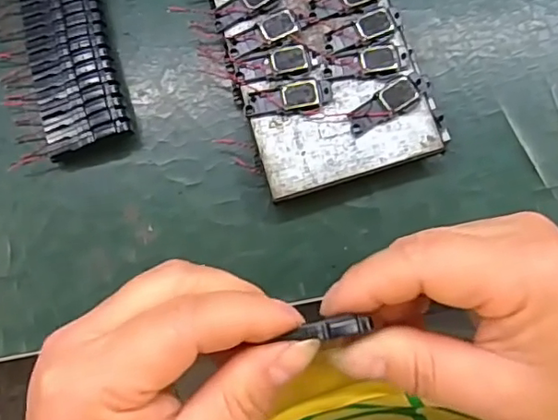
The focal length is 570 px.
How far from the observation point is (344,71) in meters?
0.26

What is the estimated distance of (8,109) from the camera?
0.899 feet

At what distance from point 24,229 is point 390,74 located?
0.18 m

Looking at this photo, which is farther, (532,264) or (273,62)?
(273,62)

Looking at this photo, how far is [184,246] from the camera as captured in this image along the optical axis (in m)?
0.27

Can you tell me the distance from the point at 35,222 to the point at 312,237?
12.7 centimetres

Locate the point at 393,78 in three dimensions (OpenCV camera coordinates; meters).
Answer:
(0.052, -0.061, 0.256)

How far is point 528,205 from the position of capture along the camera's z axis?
0.881 ft

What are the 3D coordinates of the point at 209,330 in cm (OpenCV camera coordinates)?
(-2.1, 3.6, 18.4)

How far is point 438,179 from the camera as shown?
269 mm

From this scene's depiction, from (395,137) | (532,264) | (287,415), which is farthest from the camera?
(287,415)

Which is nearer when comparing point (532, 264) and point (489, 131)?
point (532, 264)

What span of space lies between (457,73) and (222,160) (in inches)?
4.81

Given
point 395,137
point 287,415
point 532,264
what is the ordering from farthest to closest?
point 287,415, point 395,137, point 532,264

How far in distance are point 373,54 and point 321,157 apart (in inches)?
2.08

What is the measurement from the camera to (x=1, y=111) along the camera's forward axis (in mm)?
273

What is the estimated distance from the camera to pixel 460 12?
0.913ft

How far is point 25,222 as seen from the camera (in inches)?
10.52

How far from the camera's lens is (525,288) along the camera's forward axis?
0.18 m

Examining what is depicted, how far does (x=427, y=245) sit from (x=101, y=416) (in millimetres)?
110

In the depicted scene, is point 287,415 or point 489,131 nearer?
point 489,131

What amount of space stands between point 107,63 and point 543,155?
21.0 centimetres

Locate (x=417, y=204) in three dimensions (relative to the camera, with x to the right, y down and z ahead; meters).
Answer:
(0.064, -0.004, 0.269)
